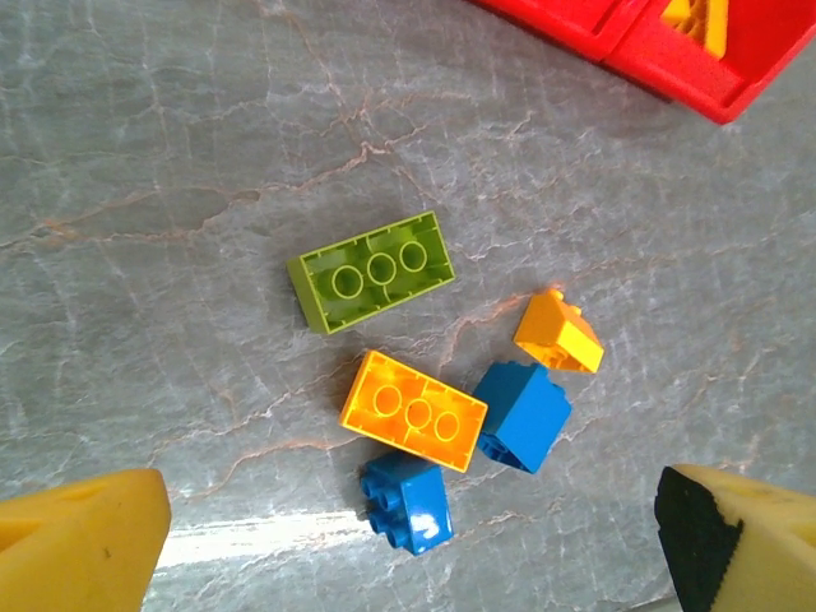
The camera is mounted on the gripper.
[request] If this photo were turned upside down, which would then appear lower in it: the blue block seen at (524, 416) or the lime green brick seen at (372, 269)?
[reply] The lime green brick.
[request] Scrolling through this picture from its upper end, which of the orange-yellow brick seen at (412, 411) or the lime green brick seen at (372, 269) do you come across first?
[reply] The lime green brick.
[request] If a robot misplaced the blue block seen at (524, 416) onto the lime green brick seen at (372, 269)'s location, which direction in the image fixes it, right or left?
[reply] Right.
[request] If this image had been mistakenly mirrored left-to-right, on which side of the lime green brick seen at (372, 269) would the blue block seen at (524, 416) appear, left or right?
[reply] Left.
